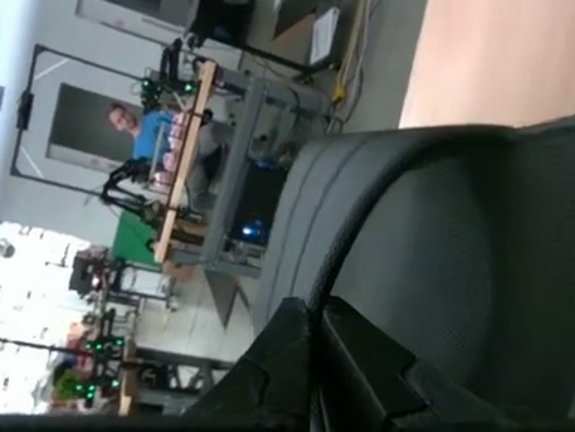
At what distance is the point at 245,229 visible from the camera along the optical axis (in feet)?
10.00

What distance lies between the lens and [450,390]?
0.07 metres

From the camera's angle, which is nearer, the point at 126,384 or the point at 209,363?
the point at 126,384

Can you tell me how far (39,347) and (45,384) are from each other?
300 mm

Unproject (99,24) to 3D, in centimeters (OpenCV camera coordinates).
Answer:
(-149.9, -151.6, 381.2)

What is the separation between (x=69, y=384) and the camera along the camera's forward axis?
11.387 feet

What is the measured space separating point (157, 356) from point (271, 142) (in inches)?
70.91

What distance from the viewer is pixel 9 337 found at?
3.72m

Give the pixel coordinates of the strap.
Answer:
(294, 251)

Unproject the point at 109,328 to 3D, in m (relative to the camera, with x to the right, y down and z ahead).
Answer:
(-1.544, 0.971, 4.052)

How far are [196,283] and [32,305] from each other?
1.47 meters

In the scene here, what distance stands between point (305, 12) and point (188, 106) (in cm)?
131.4

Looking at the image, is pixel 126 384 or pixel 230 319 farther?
pixel 230 319

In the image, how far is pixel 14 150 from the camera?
12.333 ft

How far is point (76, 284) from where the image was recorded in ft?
13.28

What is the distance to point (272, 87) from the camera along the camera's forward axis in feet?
10.93

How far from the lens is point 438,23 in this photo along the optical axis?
11.63 inches

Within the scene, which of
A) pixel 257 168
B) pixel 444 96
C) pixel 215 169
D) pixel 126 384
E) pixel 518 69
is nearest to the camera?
pixel 518 69
